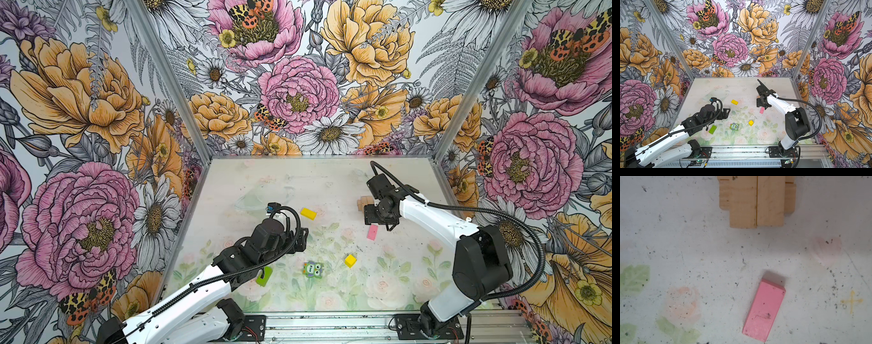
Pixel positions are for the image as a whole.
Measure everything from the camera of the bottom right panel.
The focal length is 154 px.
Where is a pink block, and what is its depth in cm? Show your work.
Location: (764, 311)
Edge pixels: (753, 338), (774, 283)
Apparent span = √((774 − 753)² + (338 − 283)²) = 59 px
Real span ≈ 6.2 cm
Depth = focal length × real span ÷ apparent span = 154 × 6.2 ÷ 59 = 16.2 cm
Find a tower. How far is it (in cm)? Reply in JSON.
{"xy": [756, 178], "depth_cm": 13.4}
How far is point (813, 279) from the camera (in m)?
0.18
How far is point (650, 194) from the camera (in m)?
0.16
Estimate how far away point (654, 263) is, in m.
0.17
